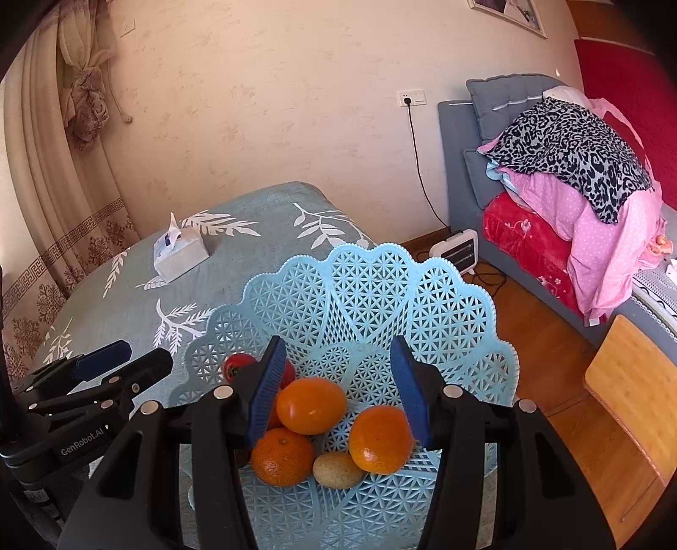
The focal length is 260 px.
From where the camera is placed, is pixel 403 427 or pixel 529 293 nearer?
pixel 403 427

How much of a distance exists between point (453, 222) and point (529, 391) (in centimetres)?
107.8

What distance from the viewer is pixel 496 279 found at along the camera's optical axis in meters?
1.182

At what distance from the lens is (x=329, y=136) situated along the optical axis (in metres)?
1.098

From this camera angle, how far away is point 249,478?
11.9 cm

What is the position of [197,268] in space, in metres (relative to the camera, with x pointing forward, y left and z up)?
(0.376, 0.220, 0.014)

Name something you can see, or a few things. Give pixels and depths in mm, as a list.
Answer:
- blue lattice basket [423, 296]: 174 mm
- oranges [310, 405]: 133 mm

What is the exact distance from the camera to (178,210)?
3.418 ft

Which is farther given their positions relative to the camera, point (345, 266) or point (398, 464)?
point (345, 266)

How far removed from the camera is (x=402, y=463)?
10.5 centimetres

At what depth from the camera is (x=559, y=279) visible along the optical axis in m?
0.784

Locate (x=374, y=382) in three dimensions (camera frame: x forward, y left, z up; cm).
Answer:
(16.9, -2.7, -7.2)

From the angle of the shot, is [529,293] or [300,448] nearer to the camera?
[300,448]

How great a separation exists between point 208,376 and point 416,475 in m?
0.157

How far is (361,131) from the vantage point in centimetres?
112.6

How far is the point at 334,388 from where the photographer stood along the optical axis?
14.4 cm

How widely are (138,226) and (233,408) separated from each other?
1.349m

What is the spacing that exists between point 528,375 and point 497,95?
135.9cm
